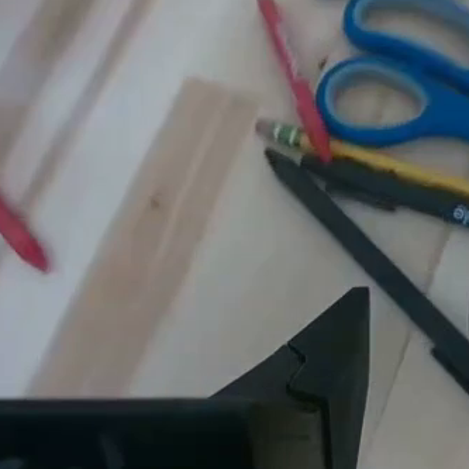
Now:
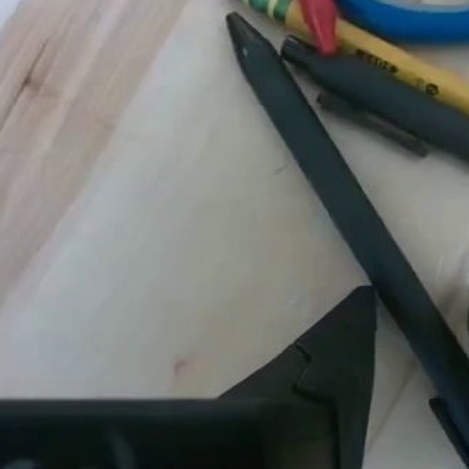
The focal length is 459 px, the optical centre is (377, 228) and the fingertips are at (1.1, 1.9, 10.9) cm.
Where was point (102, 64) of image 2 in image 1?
[193, 189]
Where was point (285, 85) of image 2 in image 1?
[306, 182]
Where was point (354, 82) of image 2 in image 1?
[346, 174]
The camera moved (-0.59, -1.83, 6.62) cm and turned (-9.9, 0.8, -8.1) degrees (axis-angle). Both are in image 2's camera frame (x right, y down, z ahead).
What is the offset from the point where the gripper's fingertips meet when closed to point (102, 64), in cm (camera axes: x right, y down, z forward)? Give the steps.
In image 1: (193, 189)
Lens distortion: small
With the camera's turn undone = (193, 189) rotated by (9.9, -0.8, 8.1) degrees = (192, 79)
Disparity in x = 192 - 102 = 90 px
Pixels from centre = 192 - 377 = -185 px
Depth = (focal length * move right - pixels from centre * move ahead) / disparity = (459 * (-0.59) - (-185) * 6.62) / 90 = (-270.81 - (-1224.7)) / 90 = 953.89 / 90 = 10.6 cm
Right of the camera = (x - centre x) * depth / focal length = (102 - 377) * 10.6 / 459 = -6.4 cm
Down from the camera = (y - centre y) * depth / focal length = (64 - 228) * 10.6 / 459 = -3.8 cm
Offset = (right, down, depth) - fingertips = (-6.4, -3.8, 10.6) - (1.1, 1.9, 10.9) = (-7.5, -5.7, -0.3) cm
Would the fingertips close on that exact spot? no
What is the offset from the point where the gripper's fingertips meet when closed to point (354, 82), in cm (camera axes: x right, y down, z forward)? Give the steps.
In image 1: (346, 174)
Lens distortion: small
With the camera's turn undone = (346, 174) rotated by (9.9, -0.8, 8.1) degrees = (352, 87)
Disparity in y = 87 - 82 = 5 px, too small to triangulate
Depth by eye: about 9.6 cm
Right of the camera = (x - centre x) * depth / focal length = (354 - 377) * 9.6 / 459 = -0.5 cm
Down from the camera = (y - centre y) * depth / focal length = (82 - 228) * 9.6 / 459 = -3.1 cm
Offset = (right, down, depth) - fingertips = (-0.5, -3.1, 9.6) - (1.1, 1.9, 10.9) = (-1.6, -5.0, -1.3) cm
Would the fingertips close on that exact spot? no
